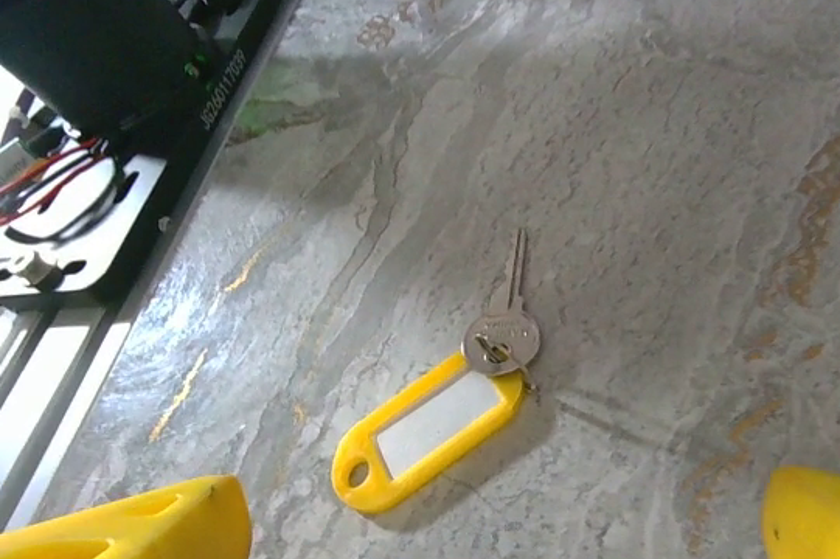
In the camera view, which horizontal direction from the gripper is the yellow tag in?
left
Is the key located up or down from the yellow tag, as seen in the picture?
up
